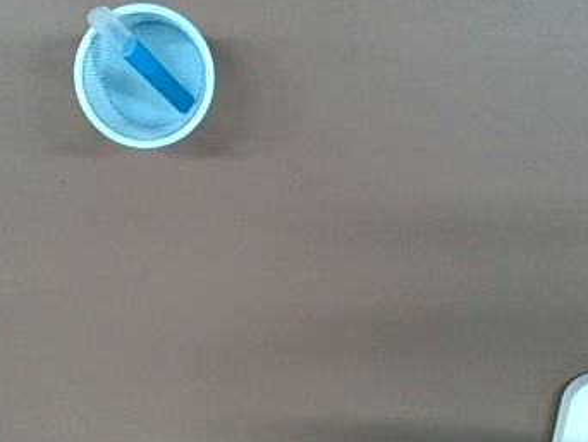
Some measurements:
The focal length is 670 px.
Question: Q: distance between the spot at <23, 222> and the spot at <239, 33>? [cm] Return JSON.
Answer: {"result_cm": 23.1}

Question: Locate a blue cup with one point. Return JSON.
Answer: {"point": [83, 88]}

